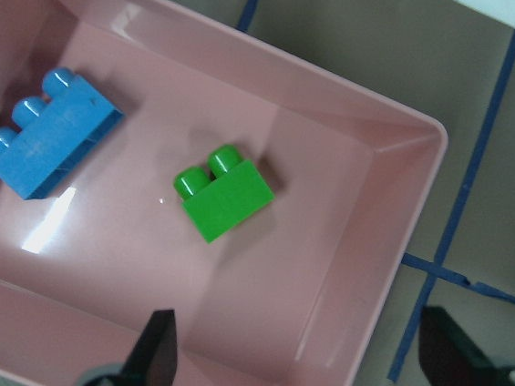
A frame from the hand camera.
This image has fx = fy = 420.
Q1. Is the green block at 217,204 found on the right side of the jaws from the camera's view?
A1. no

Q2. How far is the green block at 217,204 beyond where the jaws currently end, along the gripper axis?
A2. 6.5 inches

